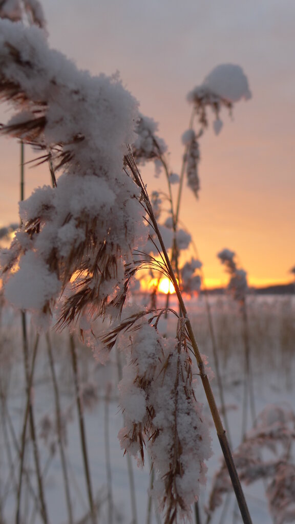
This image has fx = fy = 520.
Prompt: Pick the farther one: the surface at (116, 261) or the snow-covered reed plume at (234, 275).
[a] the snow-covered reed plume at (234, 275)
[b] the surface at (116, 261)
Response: [a] the snow-covered reed plume at (234, 275)

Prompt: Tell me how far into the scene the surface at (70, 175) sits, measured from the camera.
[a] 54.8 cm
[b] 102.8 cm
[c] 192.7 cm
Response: [a] 54.8 cm

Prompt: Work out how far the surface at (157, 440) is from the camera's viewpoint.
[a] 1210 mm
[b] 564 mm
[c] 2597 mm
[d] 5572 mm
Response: [b] 564 mm

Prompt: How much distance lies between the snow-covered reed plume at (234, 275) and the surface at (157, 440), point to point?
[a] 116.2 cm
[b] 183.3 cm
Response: [a] 116.2 cm

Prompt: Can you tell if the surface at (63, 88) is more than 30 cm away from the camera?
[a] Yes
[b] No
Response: [a] Yes

